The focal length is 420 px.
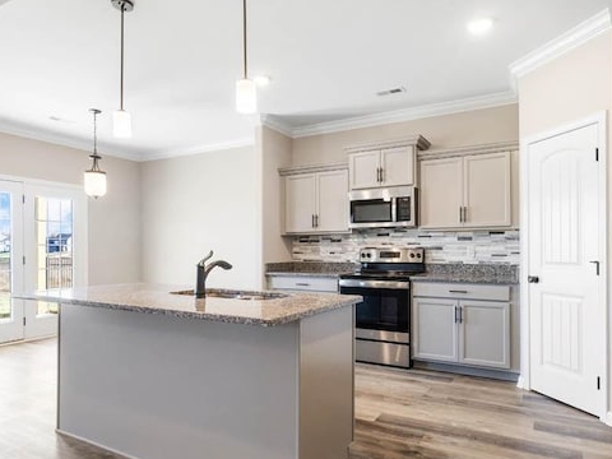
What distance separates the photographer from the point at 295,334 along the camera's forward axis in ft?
5.90

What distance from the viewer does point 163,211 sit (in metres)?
6.44

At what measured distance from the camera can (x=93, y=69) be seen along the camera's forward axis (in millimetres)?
3528

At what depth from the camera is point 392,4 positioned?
2.64m

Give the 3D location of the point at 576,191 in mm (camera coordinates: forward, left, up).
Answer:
(2929, -1897, 259)

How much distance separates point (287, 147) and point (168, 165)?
7.31 feet

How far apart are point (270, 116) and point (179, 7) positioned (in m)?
2.14

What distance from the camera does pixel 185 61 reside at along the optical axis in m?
3.43

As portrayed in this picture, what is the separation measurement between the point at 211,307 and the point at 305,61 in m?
2.35

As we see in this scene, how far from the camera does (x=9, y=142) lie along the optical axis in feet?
16.7

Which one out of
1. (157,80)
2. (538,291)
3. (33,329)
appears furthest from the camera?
(33,329)

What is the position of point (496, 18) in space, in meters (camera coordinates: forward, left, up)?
(2.79, -1.25, 1.37)

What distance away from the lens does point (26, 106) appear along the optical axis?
14.5 ft

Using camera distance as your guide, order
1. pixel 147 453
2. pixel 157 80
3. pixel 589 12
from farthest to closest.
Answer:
pixel 157 80, pixel 589 12, pixel 147 453

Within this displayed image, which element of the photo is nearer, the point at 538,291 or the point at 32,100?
the point at 538,291

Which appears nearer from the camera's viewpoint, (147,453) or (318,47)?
(147,453)

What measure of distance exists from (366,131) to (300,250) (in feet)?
5.29

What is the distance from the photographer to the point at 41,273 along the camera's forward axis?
17.4ft

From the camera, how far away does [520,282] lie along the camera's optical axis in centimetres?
342

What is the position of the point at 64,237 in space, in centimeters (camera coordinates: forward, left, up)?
(559, 320, -12)

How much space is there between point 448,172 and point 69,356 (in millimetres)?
3543

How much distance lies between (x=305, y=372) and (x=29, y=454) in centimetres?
176

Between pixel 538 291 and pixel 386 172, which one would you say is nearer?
pixel 538 291
